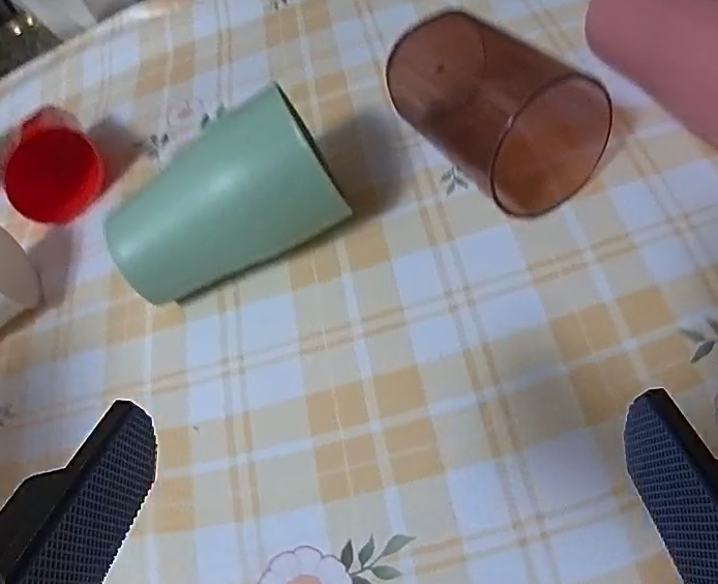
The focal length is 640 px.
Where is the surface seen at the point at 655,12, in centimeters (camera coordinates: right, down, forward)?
(14.0, -13.0, 25.8)

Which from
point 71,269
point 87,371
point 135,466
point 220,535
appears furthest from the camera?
point 71,269

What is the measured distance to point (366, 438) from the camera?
25.0cm

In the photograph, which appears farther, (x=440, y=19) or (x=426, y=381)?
(x=440, y=19)

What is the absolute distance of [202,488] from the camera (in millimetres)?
257

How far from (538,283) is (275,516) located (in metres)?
0.14

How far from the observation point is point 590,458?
0.22m

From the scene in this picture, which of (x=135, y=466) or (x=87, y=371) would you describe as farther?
(x=87, y=371)

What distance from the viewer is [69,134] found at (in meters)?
0.36

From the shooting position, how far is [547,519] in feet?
0.70

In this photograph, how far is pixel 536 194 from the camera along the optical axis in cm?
27.5

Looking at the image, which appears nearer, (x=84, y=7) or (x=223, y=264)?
(x=223, y=264)

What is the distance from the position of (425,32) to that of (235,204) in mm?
119

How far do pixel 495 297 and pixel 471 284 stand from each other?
1.3cm

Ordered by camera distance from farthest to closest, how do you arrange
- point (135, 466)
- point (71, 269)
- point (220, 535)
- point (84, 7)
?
1. point (84, 7)
2. point (71, 269)
3. point (220, 535)
4. point (135, 466)

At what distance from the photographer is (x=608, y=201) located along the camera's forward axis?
27.6cm

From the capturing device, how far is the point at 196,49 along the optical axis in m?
0.45

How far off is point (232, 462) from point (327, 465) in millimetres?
42

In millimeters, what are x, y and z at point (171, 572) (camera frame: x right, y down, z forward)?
(-78, 117, 240)

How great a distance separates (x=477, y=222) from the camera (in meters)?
0.29

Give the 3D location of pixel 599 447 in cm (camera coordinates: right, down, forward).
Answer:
(8.8, 5.9, 22.1)

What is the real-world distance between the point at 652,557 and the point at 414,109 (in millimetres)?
218

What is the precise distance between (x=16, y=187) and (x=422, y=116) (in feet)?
0.83
